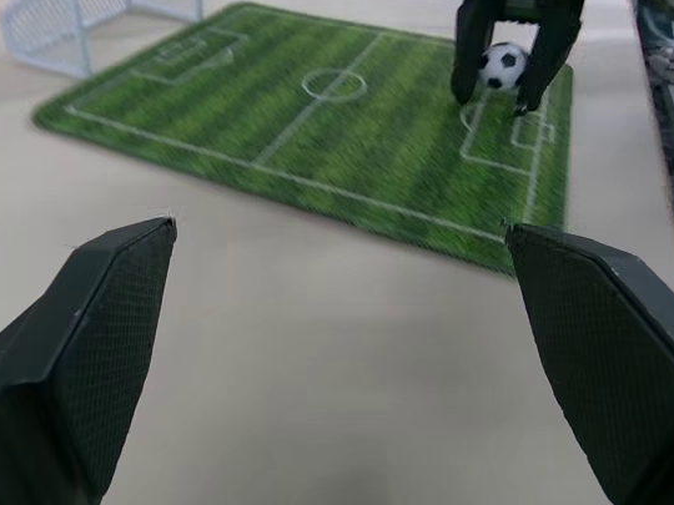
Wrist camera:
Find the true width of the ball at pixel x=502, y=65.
2.0 centimeters.
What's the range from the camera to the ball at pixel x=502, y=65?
23.5 centimeters.
